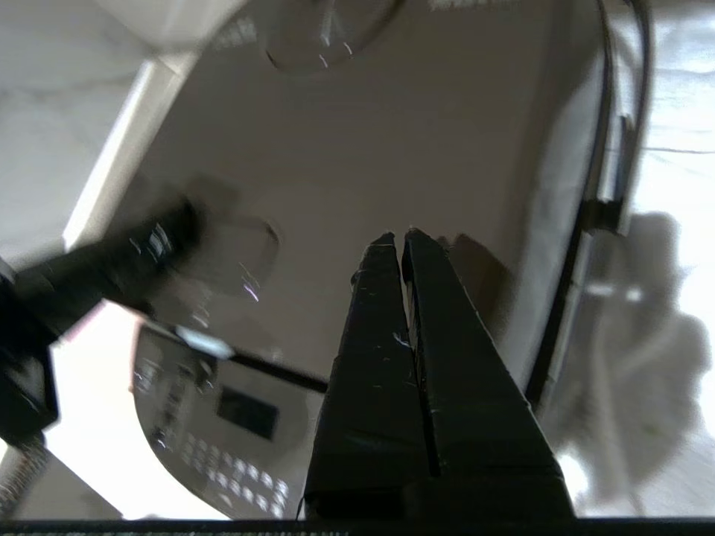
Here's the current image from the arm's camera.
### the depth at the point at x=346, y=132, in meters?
Approx. 0.247 meters

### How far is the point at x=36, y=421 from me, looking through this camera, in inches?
Approx. 8.2 inches

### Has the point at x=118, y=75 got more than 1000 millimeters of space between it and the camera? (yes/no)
No

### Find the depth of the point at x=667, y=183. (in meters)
Approx. 0.335 meters

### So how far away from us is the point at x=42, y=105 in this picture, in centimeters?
Approx. 67.1 centimeters

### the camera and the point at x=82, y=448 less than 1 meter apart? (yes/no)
Yes

